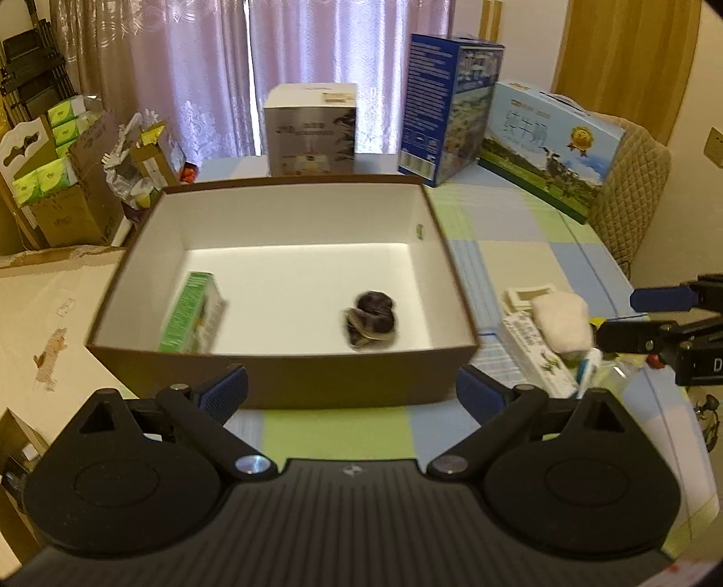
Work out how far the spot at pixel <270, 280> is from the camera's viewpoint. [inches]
Around 17.3 in.
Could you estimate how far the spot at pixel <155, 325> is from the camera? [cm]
Around 36.1 cm.
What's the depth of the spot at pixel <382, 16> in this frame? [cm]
Around 104.7 cm.
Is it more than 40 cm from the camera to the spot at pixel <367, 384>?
No.
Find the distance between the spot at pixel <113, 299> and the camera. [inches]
Around 10.9 in.
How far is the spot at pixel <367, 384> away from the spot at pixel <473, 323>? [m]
Around 0.103 m.
